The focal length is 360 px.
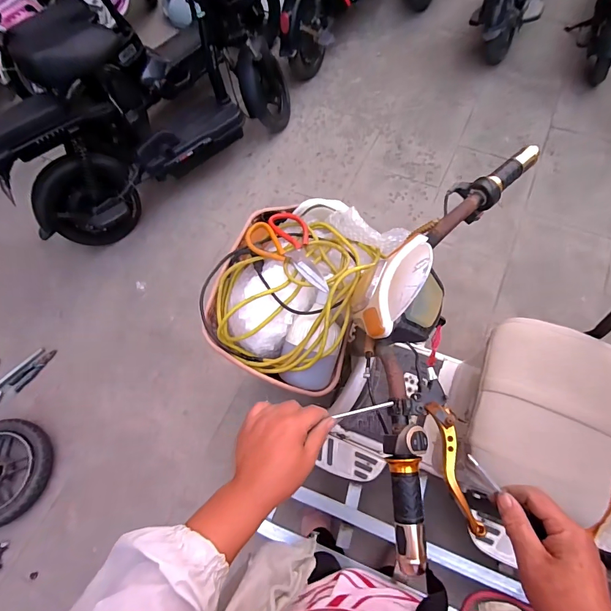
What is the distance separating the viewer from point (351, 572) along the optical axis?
1.290ft

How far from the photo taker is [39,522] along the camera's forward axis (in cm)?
120.3

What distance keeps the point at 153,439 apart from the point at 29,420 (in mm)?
439

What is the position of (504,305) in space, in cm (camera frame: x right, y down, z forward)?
(79.1, 0.3, 138.8)

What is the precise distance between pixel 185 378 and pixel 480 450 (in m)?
1.05

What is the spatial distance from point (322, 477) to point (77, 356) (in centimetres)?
108.3

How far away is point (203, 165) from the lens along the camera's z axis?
177.1cm

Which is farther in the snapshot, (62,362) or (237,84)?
(237,84)

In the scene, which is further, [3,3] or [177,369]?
[3,3]

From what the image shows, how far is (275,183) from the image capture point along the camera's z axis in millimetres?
1805

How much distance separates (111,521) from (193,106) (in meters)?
1.93

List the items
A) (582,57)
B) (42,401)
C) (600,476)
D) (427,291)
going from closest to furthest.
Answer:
1. (427,291)
2. (600,476)
3. (42,401)
4. (582,57)

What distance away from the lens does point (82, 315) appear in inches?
61.47

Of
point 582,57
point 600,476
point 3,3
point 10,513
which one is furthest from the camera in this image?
point 582,57

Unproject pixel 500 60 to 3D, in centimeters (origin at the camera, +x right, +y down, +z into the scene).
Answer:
(104.4, -129.4, 193.5)

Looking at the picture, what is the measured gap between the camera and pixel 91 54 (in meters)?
1.31

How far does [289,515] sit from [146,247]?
1.26m

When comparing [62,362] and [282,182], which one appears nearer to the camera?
[62,362]

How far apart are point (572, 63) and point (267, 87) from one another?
164.9 centimetres

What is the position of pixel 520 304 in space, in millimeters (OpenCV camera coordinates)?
(851, 0, 1379)

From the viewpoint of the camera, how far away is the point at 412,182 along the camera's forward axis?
1729mm

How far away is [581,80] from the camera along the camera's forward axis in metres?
1.86

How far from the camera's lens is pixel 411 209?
1648mm
